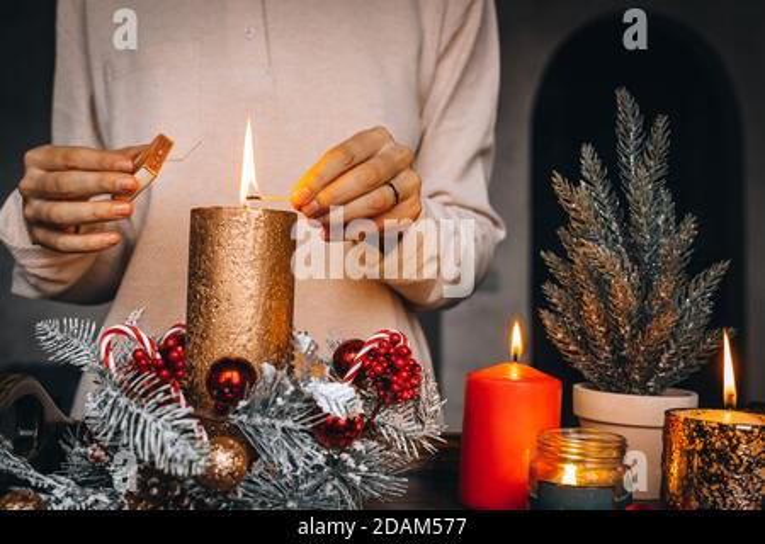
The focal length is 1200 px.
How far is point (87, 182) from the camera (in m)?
0.946
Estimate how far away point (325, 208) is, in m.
0.919
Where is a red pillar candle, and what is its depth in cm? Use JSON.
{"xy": [504, 430], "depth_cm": 87.5}
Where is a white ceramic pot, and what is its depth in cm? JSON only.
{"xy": [633, 427], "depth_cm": 89.9}
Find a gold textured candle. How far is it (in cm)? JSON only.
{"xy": [238, 293], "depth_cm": 82.7}
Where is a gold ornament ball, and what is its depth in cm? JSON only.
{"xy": [225, 464], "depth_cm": 77.2}
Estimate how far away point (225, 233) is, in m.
0.823
